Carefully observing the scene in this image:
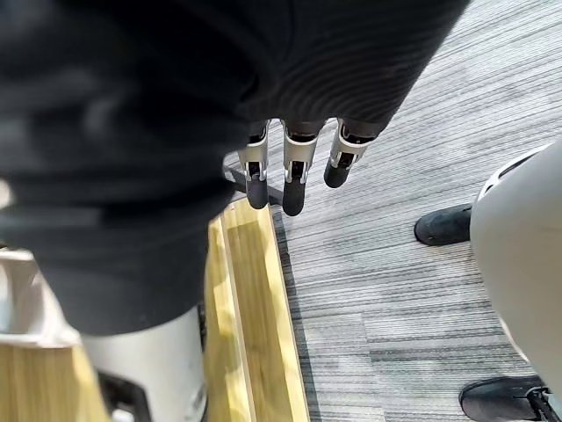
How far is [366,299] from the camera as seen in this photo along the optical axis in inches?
21.31

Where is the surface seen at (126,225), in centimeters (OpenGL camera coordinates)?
(-2.7, 0.0, -4.9)

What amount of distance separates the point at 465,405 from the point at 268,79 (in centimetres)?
61.0

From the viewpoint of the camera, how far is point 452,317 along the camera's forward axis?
47.4cm

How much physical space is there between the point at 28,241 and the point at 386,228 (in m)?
0.558

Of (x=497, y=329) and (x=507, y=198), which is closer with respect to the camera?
(x=507, y=198)

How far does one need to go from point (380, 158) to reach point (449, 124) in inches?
5.18

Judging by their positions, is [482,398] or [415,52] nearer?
[415,52]

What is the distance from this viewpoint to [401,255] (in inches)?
20.37

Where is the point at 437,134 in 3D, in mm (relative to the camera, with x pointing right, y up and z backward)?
(314, 171, -501)

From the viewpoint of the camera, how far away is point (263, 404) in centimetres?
50.2

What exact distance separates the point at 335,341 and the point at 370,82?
1.910 ft

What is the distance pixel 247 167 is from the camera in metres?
0.159

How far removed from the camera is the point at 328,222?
0.588 metres

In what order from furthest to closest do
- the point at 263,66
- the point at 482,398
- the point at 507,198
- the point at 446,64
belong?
the point at 446,64
the point at 482,398
the point at 507,198
the point at 263,66

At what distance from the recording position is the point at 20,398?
0.285 m

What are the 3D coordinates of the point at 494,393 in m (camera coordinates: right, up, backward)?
(0.364, -0.278, -0.424)

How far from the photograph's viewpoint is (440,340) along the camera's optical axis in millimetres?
481

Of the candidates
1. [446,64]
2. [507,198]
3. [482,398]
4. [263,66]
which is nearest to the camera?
[263,66]

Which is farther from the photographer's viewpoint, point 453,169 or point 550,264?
point 453,169

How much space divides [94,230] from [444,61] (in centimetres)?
66.4

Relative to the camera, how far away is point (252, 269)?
21.19 inches

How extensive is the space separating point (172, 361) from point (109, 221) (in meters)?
0.038
